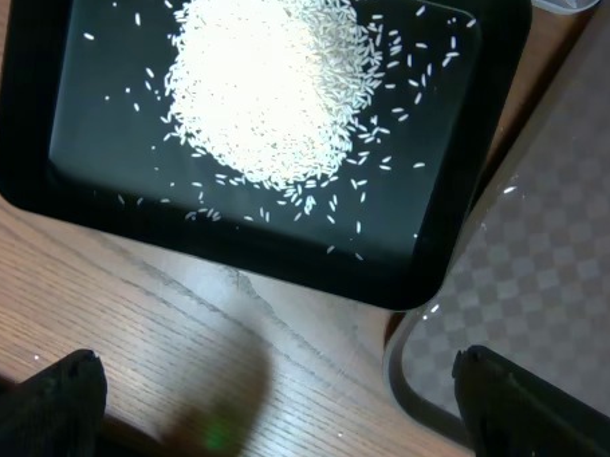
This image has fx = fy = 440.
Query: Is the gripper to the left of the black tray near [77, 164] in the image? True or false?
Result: False
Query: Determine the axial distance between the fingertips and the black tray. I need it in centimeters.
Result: 20cm
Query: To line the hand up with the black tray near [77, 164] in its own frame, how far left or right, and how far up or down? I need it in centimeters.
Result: Left: 13cm, then down: 2cm
